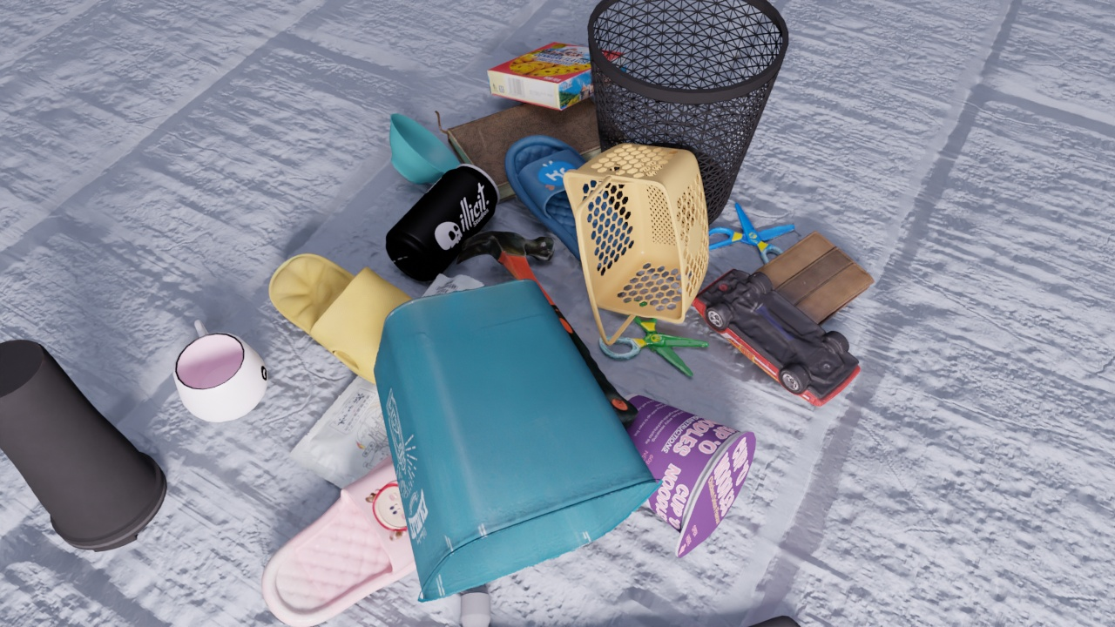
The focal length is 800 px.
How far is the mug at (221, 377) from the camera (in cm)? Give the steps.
Edges: (177, 357), (262, 399)
Physical span parallel to the image plane ≈ 10.2 cm
Span in pixels = √((262 - 177)² + (399 - 357)²) = 95 px
Depth = focal length × physical span / span in pixels = 800 × 10.2 / 95 = 85.9 cm
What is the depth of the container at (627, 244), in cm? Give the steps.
Edges: (624, 142), (662, 320)
Physical span parallel to the image plane ≈ 19.9 cm
Span in pixels = √((662 - 624)² + (320 - 142)²) = 182 px
Depth = focal length × physical span / span in pixels = 800 × 19.9 / 182 = 87.5 cm
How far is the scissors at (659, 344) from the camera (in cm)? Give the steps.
Edges: (600, 347), (691, 370)
Physical span parallel to the image plane ≈ 10.7 cm
Span in pixels = √((691 - 600)² + (370 - 347)²) = 94 px
Depth = focal length × physical span / span in pixels = 800 × 10.7 / 94 = 91.1 cm
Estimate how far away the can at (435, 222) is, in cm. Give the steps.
Edges: (489, 176), (398, 269)
Physical span parallel to the image plane ≈ 16.0 cm
Span in pixels = √((489 - 398)² + (269 - 176)²) = 130 px
Depth = focal length × physical span / span in pixels = 800 × 16.0 / 130 = 98.5 cm
